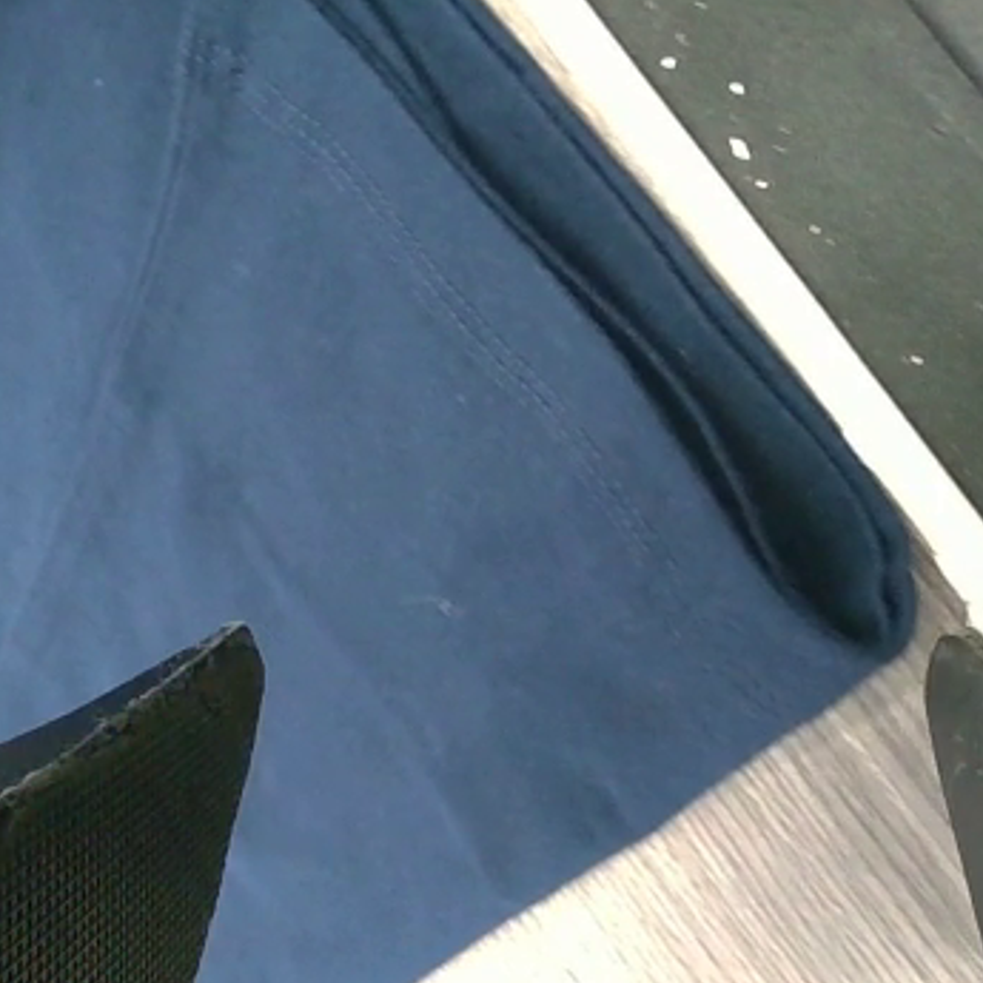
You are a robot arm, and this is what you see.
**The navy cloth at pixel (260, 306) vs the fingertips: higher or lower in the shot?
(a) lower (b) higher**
b

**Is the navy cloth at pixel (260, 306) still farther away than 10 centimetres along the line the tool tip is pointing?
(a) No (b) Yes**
a

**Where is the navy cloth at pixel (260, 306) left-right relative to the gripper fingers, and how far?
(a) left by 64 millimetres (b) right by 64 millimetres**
a

